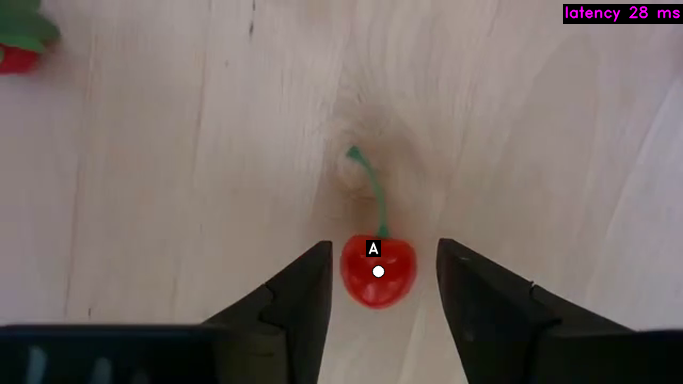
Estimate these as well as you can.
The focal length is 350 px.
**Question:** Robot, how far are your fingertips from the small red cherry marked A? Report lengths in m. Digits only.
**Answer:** 0.006

